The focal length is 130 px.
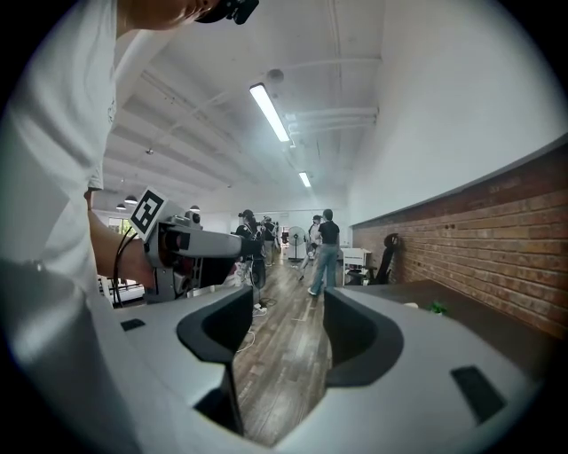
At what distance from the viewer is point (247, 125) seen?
2.286m

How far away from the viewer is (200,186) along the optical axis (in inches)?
197.88

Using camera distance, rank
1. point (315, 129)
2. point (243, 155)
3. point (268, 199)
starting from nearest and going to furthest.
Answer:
point (315, 129) < point (243, 155) < point (268, 199)

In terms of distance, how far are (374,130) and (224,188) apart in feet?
18.087

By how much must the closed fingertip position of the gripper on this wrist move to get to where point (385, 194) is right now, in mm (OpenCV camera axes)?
(1311, -431, 1458)

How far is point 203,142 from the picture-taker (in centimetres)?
276.1

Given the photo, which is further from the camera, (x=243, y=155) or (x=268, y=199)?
(x=268, y=199)

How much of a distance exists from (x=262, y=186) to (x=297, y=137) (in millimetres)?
3260

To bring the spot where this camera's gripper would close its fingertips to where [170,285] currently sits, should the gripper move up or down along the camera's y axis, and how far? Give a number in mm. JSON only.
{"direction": "down", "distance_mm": 35}

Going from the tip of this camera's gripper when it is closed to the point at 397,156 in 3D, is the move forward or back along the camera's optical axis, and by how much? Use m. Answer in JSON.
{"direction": "forward", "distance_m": 1.017}

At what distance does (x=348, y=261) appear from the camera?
7.288ft

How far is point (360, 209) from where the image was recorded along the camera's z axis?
2.958 meters

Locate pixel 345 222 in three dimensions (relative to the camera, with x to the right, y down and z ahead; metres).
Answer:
(2.079, -0.022, 4.688)

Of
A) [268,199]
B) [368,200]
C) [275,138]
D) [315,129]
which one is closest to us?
[315,129]

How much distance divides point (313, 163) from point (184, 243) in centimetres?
377.7

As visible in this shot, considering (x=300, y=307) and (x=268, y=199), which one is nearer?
(x=300, y=307)

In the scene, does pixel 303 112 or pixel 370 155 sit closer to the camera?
pixel 303 112

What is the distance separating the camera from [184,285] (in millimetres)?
161

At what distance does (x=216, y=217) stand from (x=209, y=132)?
140.14 inches

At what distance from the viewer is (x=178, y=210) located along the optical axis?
179mm

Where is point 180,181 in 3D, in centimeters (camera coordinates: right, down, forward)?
(-433.2, -166.3, 442.4)

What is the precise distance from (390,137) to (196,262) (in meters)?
1.963

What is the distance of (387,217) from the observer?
1.797 metres

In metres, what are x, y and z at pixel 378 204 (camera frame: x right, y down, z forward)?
(1.386, -0.283, 1.844)

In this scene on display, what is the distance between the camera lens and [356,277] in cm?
159.9

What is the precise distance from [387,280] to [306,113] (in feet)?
7.892

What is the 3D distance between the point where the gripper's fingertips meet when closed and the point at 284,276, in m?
3.737
